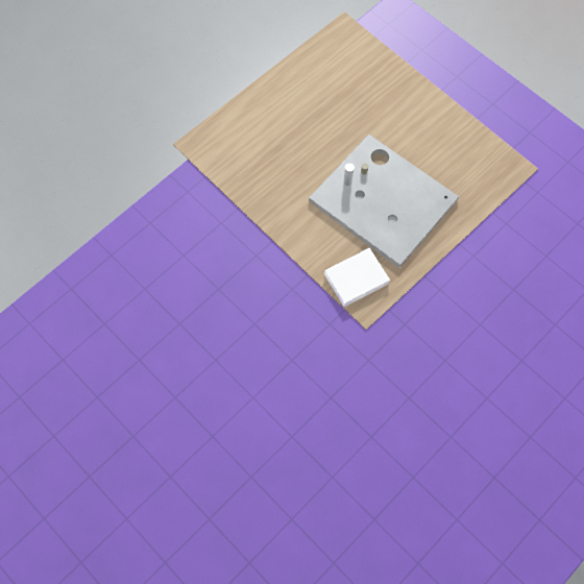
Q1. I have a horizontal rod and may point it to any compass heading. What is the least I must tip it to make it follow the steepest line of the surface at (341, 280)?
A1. around 0°

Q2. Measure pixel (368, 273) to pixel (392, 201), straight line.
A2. around 9.7 centimetres

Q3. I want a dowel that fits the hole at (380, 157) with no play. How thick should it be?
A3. around 2.2 centimetres

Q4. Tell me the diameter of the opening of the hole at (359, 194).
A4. around 1.2 centimetres

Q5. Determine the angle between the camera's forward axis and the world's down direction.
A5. around 22°

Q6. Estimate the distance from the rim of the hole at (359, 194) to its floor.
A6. around 0.5 centimetres

